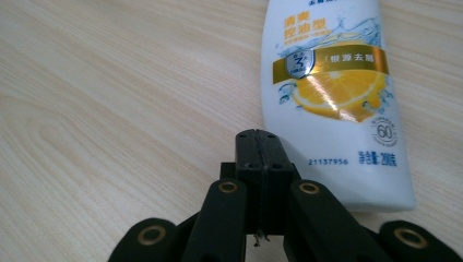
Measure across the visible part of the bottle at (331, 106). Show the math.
Physical size ≈ 5.6 cm
Edges: (264, 118), (394, 95)
Size in pixels = √((394 − 264)² + (118 − 95)²) = 132 px
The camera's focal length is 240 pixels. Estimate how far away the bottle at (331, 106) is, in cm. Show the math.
Depth = focal length × physical size / size in pixels = 240 × 5.6 / 132 = 10.2 cm
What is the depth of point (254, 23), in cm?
16.2
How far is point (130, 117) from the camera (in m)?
0.152
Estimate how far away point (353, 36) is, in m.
0.105
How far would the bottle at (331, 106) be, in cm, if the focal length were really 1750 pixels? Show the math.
Depth = focal length × physical size / size in pixels = 1750 × 5.6 / 132 = 74.2 cm
